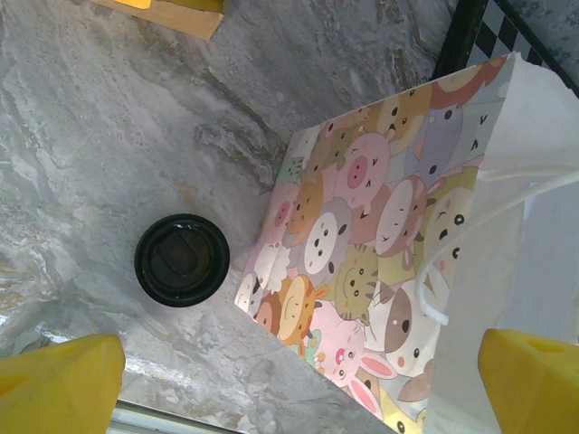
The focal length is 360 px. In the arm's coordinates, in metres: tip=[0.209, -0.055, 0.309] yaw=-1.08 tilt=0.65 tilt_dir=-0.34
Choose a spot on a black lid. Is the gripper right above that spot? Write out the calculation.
Black lid: at (182, 253)
Spot straight below the gripper: (155, 247)
Offset right in the picture: about 0.026 m
Offset up in the picture: about -0.008 m
Picture right, in the arm's axes = (cos(yaw), sin(yaw)) = (cos(-1.08), sin(-1.08)) = (0.471, -0.882)
Picture up, in the arm's axes = (-sin(yaw), cos(yaw)) = (0.882, 0.471)
Move = offset right * picture right + offset up * picture up = 0.026 * (0.471, -0.882) + (-0.008) * (0.882, 0.471) = (0.005, -0.027) m
Target = tip + move = (0.209, -0.055) + (0.005, -0.027) = (0.214, -0.082) m
Length of the move = sqrt(0.005^2 + (-0.027)^2) = 0.027 m
Lined up (within 0.02 m)? 0.027 >= 0.02, so no
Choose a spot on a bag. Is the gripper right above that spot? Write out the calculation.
Bag: at (355, 270)
Spot straight below the gripper: (155, 247)
Offset right in the picture: about 0.106 m
Offset up in the picture: about -0.006 m
Picture right, in the arm's axes = (cos(yaw), sin(yaw)) = (cos(-1.08), sin(-1.08)) = (0.471, -0.882)
Picture up, in the arm's axes = (-sin(yaw), cos(yaw)) = (0.882, 0.471)
Move = offset right * picture right + offset up * picture up = 0.106 * (0.471, -0.882) + (-0.006) * (0.882, 0.471) = (0.045, -0.096) m
Target = tip + move = (0.209, -0.055) + (0.045, -0.096) = (0.254, -0.151) m
Length of the move = sqrt(0.045^2 + (-0.096)^2) = 0.106 m
Lined up (within 0.02 m)? 0.106 >= 0.02, so no
